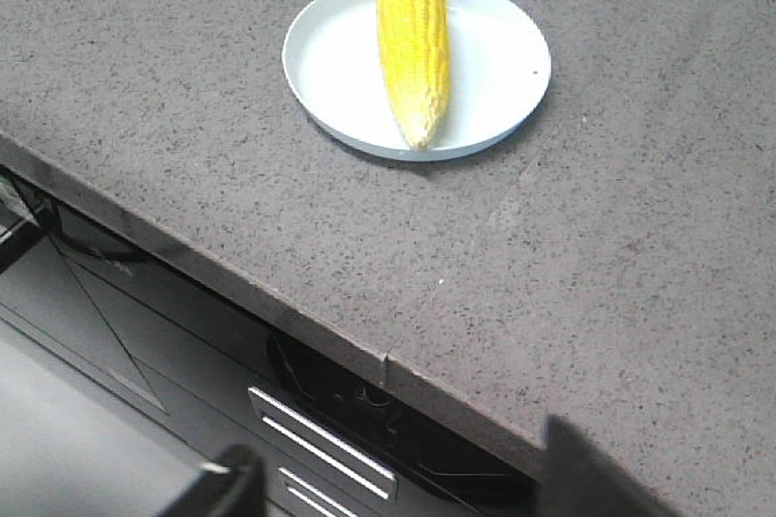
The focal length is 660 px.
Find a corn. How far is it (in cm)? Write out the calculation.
Position in the image: (412, 26)
Edge pixels: (382, 76), (449, 70)
Size in pixels = √((449 - 382)² + (76 - 70)²) = 67 px
Physical size ≈ 4.3 cm
Depth = focal length · physical size / size in pixels = 660 · 4.3 / 67 = 42.4 cm
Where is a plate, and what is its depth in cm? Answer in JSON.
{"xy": [499, 50], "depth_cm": 49.4}
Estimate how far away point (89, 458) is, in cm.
114.7
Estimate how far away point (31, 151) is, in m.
0.431
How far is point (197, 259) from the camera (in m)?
0.404
